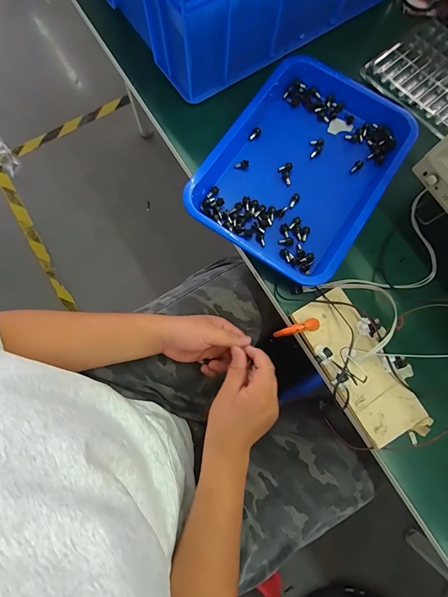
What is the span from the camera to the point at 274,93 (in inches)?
19.95

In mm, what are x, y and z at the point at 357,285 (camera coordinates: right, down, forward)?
(193, -19, 453)

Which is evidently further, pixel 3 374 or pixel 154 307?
pixel 154 307

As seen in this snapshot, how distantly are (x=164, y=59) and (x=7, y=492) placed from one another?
58.2cm

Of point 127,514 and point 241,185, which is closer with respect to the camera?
point 127,514

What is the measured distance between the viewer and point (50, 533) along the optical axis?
0.222m

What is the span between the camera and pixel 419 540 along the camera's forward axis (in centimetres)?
101.0

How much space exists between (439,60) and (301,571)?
139.0cm

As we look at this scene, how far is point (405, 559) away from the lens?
111.1 cm

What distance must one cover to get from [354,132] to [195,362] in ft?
1.458

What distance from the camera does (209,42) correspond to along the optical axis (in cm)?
43.0

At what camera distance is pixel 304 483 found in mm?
454

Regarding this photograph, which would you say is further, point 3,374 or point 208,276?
point 208,276

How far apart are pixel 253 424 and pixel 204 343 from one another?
0.395 ft

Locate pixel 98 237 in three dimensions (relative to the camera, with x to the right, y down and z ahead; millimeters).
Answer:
(-548, -267, 1376)

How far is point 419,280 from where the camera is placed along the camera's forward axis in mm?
458

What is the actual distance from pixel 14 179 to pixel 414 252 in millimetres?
1455

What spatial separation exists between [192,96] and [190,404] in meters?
0.493

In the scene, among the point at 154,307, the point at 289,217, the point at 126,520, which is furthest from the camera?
the point at 154,307

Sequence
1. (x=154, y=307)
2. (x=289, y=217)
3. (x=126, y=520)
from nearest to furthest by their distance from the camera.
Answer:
1. (x=126, y=520)
2. (x=289, y=217)
3. (x=154, y=307)

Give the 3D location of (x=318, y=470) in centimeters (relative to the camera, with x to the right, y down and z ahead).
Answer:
(13.7, 25.0, 45.7)

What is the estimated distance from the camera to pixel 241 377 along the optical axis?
1.327 ft

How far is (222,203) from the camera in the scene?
0.466 m
